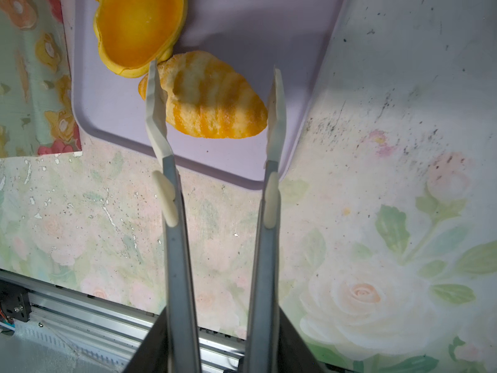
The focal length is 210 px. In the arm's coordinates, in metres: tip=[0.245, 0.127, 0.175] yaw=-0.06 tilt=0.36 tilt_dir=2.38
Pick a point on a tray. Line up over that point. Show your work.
Tray: pixel (238, 32)
Going straight down, the gripper lands at: (255, 207)
Error right in the image ≈ -0.022 m
Error up in the image ≈ 0.168 m
Image right, in the arm's axes = (cos(yaw), sin(yaw)) = (cos(-0.06), sin(-0.06)) = (0.998, -0.060)
Image up, in the arm's axes = (-sin(yaw), cos(yaw)) = (0.060, 0.998)
Move = error right * image right + error up * image up = -0.022 * (0.998, -0.060) + 0.168 * (0.060, 0.998) = (-0.012, 0.169) m
Target = tip + move = (0.245, 0.127) + (-0.012, 0.169) = (0.233, 0.296) m
Distance to move = sqrt((-0.012)^2 + 0.169^2) = 0.169 m
Lined up already (within 0.02 m)? 0.169 >= 0.02, so no
